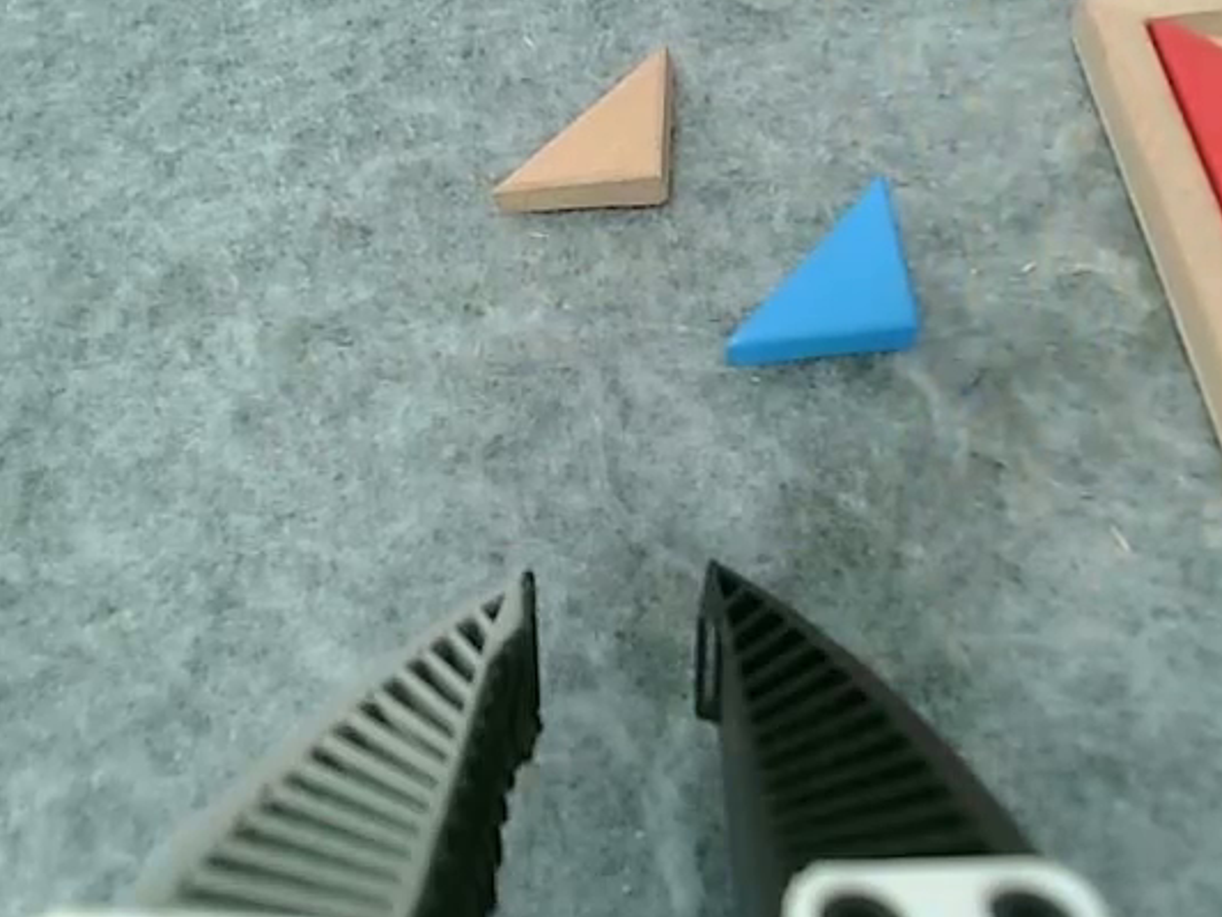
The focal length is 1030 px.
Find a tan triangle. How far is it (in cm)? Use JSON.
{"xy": [607, 159], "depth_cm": 20.3}
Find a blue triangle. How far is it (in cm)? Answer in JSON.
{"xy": [846, 299], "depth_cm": 18.6}
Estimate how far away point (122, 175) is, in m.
0.226
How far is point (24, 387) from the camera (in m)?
0.204
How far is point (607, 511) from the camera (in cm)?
18.2
